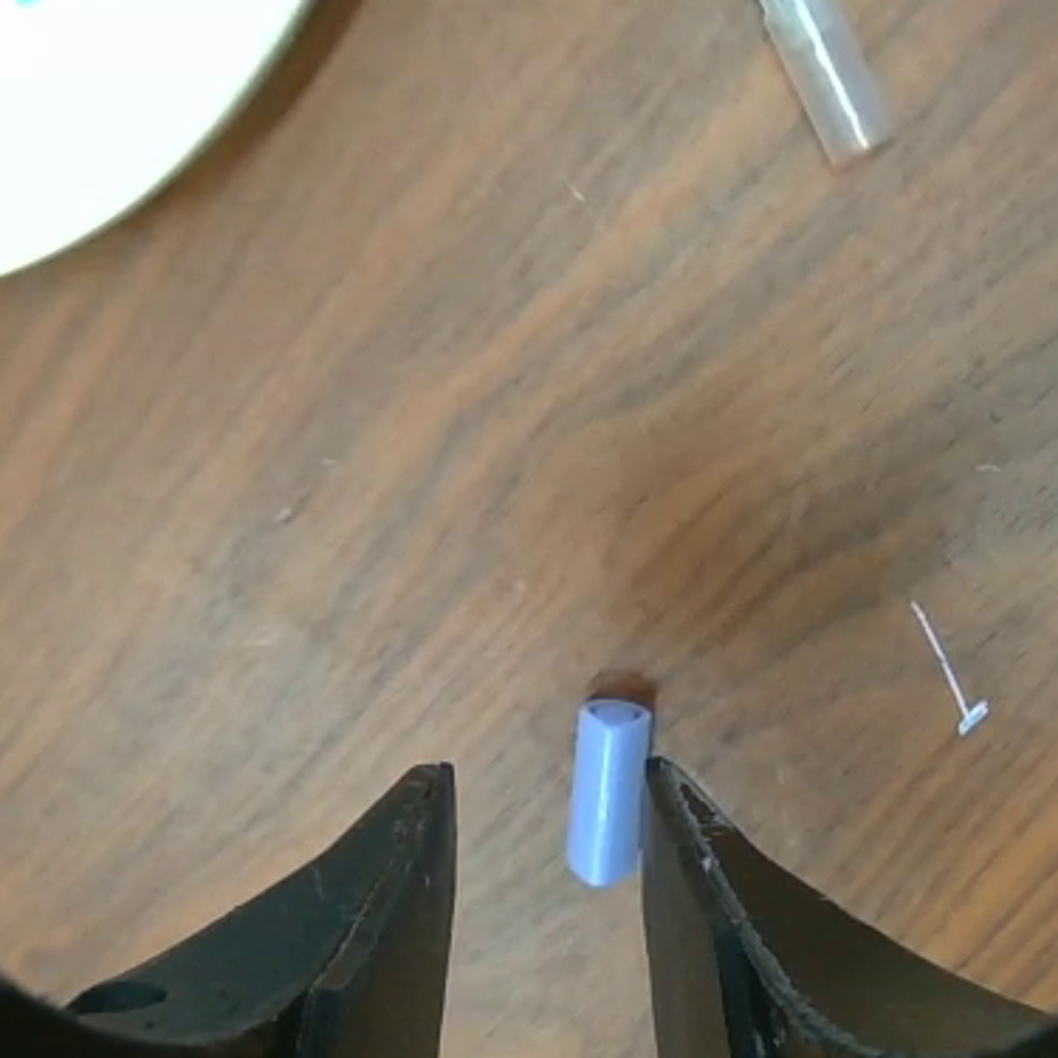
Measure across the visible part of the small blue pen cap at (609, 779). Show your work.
True size ≈ 3.4 cm
Endpoints: (600, 887), (617, 702)
Size in the image = √((617 - 600)² + (887 - 702)²) = 186 px
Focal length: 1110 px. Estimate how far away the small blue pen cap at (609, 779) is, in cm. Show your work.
Distance = focal length · true size / size in the image = 1110 · 3.4 / 186 = 20.3 cm
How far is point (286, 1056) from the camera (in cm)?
6.2
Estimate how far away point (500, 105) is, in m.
0.167
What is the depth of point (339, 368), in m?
0.184
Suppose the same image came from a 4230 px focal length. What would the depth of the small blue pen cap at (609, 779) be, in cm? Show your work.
Distance = focal length · true size / size in the image = 4230 · 3.4 / 186 = 77.3 cm
